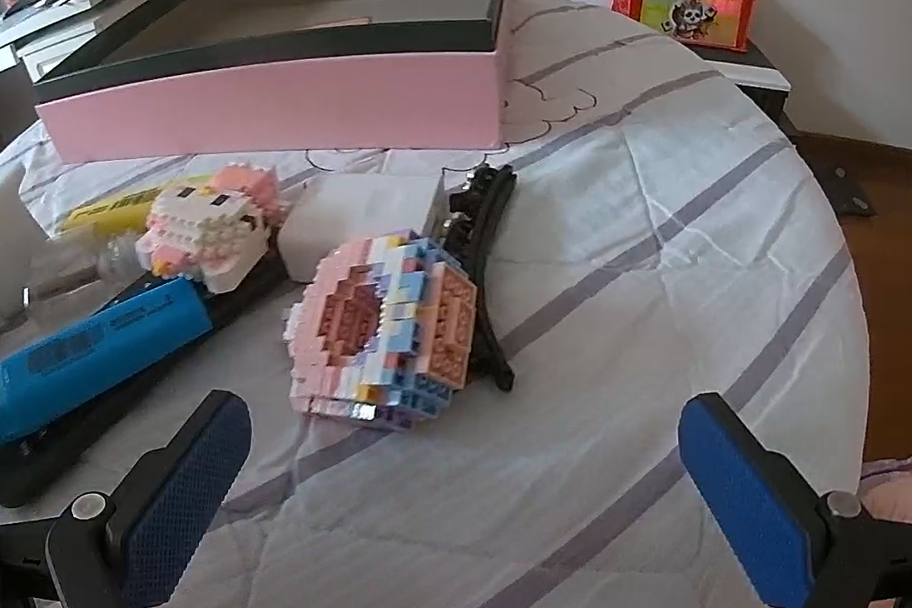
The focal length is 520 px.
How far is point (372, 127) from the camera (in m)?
0.220
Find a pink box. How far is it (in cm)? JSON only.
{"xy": [380, 40], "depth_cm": 19.2}
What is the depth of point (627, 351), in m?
0.140
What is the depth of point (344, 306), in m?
0.128
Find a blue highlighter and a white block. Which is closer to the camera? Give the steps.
Blue highlighter: pixel (43, 381), depth ~ 10.9 cm
White block: pixel (339, 209), depth ~ 16.5 cm
Compare the depths: 10.9 < 16.5
Closer: blue highlighter
